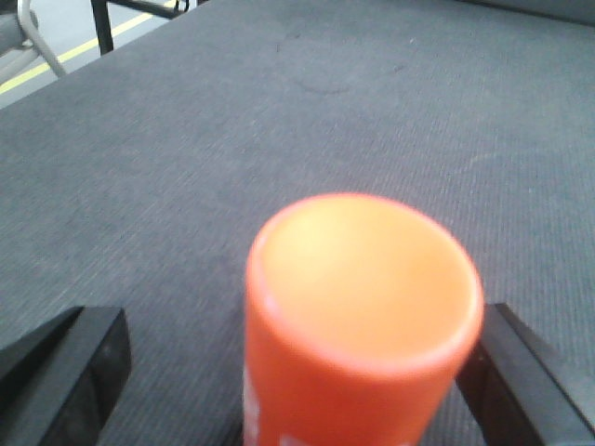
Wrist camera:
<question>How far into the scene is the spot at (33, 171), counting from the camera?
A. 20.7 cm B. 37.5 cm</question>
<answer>A.</answer>
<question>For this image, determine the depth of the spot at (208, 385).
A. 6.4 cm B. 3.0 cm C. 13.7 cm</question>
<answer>C.</answer>
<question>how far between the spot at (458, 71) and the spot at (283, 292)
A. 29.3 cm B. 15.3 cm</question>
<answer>A.</answer>
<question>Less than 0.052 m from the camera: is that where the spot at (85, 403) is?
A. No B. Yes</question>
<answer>A.</answer>
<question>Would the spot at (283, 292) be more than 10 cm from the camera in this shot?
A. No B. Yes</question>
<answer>A.</answer>
